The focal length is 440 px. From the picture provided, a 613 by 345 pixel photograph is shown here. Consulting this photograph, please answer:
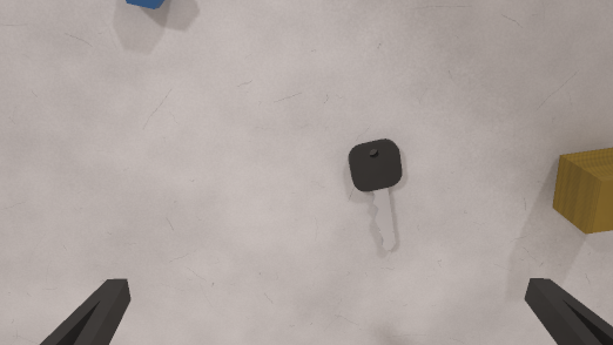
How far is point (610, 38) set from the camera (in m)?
0.18

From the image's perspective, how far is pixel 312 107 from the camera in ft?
0.59

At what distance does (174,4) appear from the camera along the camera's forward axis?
161 millimetres

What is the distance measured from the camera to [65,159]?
7.14 inches

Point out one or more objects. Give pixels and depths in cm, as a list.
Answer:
- cube (606, 189): 17.7 cm
- key (377, 180): 19.3 cm

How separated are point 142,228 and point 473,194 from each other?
0.15 meters

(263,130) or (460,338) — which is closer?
(263,130)

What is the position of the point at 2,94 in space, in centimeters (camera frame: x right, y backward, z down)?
(-11.9, -16.9, -3.1)

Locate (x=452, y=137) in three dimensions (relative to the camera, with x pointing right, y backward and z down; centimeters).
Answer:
(6.3, -19.2, -1.5)

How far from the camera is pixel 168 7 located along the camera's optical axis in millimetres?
162

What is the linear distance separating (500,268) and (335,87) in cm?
12.8

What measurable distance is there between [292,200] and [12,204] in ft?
0.41

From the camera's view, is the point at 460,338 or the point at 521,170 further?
the point at 460,338

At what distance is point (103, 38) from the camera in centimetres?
16.4

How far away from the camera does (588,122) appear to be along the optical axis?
194mm

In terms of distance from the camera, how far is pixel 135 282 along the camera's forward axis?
0.21 m

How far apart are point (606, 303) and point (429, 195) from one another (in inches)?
4.96
